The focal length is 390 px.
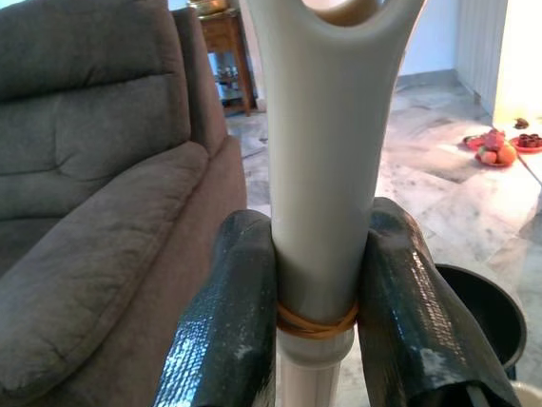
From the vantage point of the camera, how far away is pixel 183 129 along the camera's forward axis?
3.304 feet

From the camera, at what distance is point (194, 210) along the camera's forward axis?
3.001ft

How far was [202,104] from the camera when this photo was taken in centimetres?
107.9

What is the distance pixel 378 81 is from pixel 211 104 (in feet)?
3.625

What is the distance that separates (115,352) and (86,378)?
0.195ft

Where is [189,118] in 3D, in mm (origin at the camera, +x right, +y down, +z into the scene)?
(-216, -229, 1057)

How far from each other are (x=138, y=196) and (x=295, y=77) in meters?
0.824

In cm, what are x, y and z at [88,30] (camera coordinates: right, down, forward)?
(-41.3, -39.3, 90.5)

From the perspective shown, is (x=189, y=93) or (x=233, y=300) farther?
(x=189, y=93)

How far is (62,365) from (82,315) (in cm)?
7.0

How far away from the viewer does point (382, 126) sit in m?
0.068

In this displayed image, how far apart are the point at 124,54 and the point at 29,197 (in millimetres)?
458

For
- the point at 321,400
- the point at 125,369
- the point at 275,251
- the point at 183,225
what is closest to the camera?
the point at 275,251

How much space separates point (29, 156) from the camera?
3.368 feet

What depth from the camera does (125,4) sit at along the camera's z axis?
2.934 feet

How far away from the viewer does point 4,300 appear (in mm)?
591

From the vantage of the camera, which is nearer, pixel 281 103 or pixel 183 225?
pixel 281 103

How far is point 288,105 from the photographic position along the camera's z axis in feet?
0.207

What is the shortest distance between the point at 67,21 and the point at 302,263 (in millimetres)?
1042

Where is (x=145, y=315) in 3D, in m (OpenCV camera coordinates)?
(-0.222, 0.198, 0.695)

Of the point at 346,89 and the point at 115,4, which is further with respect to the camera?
the point at 115,4

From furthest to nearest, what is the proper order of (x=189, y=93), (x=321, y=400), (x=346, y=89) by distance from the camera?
1. (x=189, y=93)
2. (x=321, y=400)
3. (x=346, y=89)

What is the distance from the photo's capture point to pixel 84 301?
579mm
